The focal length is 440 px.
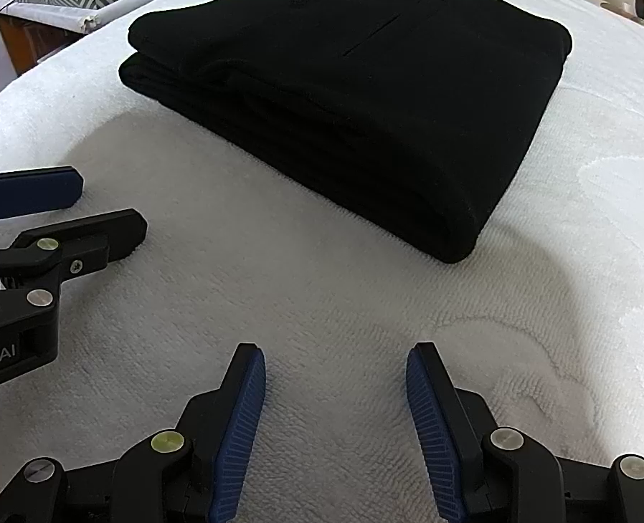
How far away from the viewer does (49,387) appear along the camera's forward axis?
0.121m

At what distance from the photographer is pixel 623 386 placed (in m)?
0.114

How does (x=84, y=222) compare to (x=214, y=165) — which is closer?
(x=84, y=222)

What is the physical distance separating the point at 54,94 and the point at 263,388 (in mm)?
240

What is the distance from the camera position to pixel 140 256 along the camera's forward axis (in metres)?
0.153

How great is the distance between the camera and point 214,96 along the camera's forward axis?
18.7cm

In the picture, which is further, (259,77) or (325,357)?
(259,77)

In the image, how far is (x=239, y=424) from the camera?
0.090m

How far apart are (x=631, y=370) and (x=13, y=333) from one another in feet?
0.578

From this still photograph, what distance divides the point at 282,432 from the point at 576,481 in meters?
0.076

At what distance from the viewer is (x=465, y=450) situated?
0.245ft

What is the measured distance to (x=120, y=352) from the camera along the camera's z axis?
0.425 feet

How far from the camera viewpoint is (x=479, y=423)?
8.3 centimetres

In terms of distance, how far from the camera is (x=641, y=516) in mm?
51

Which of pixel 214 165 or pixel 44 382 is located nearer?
pixel 44 382

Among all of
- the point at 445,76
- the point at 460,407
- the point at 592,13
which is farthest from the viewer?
the point at 592,13

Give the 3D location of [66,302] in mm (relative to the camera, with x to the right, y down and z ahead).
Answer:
(-93, 16, 141)

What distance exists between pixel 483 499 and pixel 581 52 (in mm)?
312

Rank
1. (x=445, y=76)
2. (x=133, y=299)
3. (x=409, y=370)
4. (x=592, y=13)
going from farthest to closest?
(x=592, y=13) > (x=445, y=76) > (x=133, y=299) > (x=409, y=370)

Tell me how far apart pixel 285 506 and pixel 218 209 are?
109mm

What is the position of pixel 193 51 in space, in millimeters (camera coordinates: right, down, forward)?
(-60, -96, 182)

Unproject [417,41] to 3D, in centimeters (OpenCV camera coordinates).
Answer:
(4.6, -10.6, 19.1)

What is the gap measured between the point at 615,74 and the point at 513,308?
0.226 metres
